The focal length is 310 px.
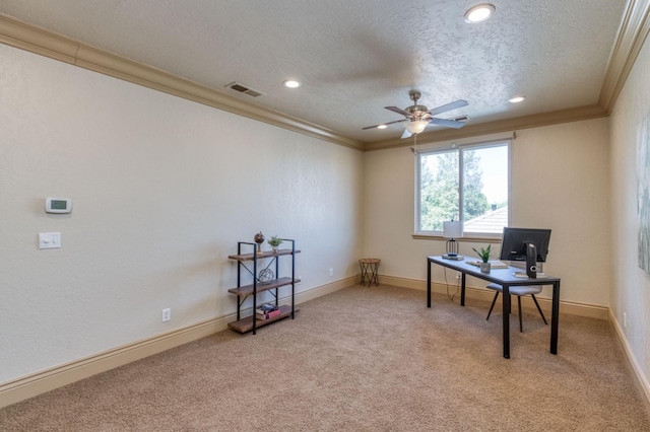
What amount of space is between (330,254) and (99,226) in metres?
3.27

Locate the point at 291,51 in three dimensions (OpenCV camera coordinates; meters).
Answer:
(-0.27, -1.34, 2.51)

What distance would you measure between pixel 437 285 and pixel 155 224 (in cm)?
415

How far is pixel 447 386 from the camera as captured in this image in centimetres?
233

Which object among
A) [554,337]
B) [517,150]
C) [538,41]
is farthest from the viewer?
[517,150]

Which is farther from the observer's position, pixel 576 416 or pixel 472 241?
pixel 472 241

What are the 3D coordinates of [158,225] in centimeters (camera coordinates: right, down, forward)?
(-157, 9, 293)

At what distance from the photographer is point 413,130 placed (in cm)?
329

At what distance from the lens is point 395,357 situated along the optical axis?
9.22 ft

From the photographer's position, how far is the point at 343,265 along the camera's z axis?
542 cm

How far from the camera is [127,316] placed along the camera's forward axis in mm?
2709

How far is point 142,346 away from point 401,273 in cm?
400

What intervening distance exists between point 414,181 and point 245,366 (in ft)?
12.9

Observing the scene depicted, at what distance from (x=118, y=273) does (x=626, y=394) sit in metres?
4.03

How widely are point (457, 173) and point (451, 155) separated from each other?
12.7 inches

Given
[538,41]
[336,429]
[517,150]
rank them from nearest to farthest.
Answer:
[336,429]
[538,41]
[517,150]

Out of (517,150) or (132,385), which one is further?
(517,150)

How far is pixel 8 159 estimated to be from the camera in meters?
2.14

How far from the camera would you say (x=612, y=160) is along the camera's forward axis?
3.41 metres

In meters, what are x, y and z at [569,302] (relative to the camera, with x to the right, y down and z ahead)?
(3.15, 1.12, 3.98)

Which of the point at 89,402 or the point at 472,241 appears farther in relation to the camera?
the point at 472,241

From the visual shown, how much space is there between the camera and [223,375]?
8.19 ft

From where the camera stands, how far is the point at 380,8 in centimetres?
199
